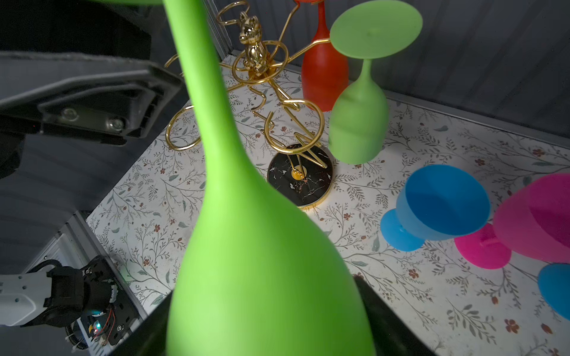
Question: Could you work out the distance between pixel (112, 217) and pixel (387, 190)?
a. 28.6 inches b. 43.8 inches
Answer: a

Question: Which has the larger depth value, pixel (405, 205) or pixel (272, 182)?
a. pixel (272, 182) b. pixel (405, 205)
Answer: a

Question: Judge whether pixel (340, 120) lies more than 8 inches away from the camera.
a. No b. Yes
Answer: b

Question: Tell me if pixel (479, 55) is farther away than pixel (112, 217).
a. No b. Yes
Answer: a

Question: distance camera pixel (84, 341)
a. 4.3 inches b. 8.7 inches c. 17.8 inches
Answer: c

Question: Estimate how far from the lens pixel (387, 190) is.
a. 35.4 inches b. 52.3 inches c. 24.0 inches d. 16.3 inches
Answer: d

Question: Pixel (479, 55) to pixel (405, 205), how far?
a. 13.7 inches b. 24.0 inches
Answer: a

